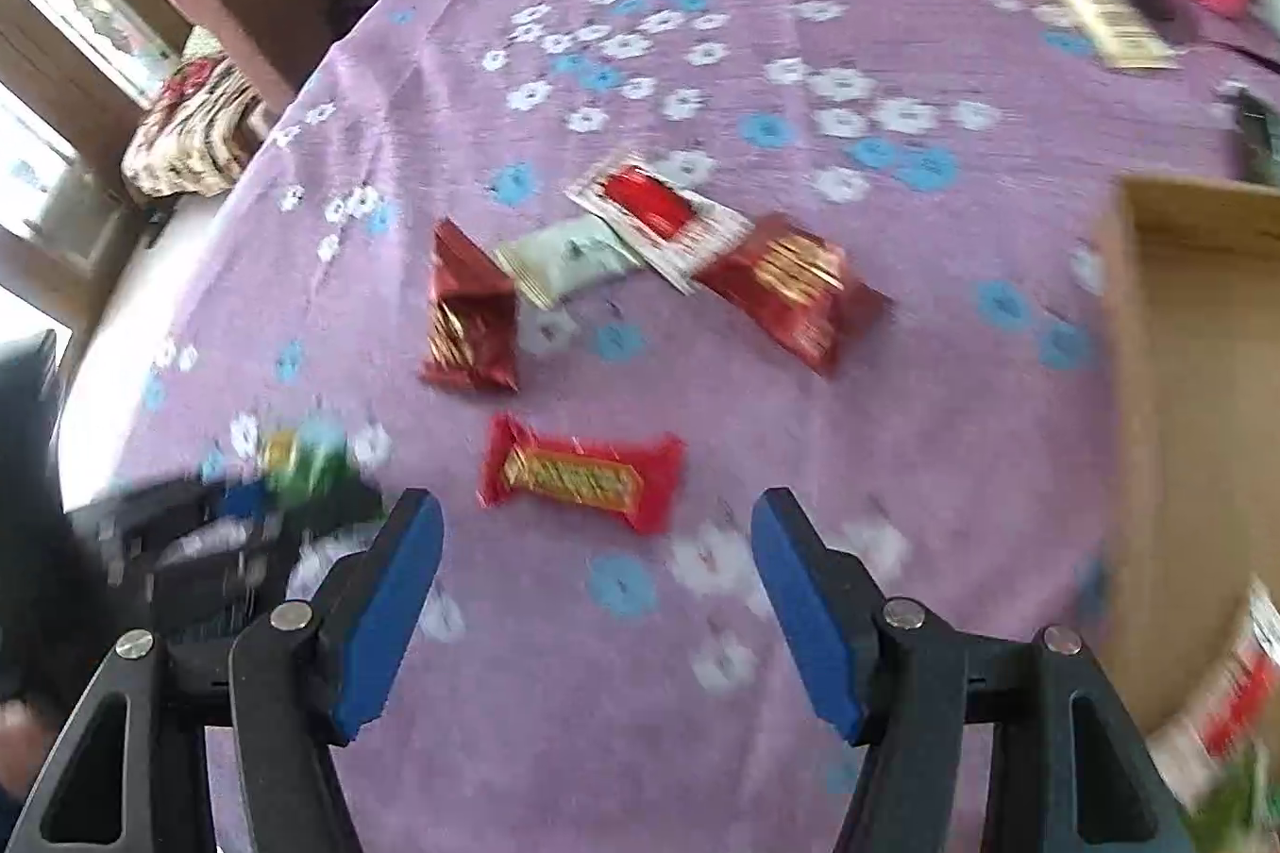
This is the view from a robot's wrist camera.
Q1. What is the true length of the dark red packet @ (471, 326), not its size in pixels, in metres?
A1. 0.055 m

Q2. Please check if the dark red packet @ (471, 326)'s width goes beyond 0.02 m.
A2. yep

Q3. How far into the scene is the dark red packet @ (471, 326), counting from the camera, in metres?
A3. 0.221 m

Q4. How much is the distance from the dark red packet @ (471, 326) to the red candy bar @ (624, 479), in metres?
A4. 0.084 m

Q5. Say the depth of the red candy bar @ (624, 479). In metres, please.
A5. 0.187 m

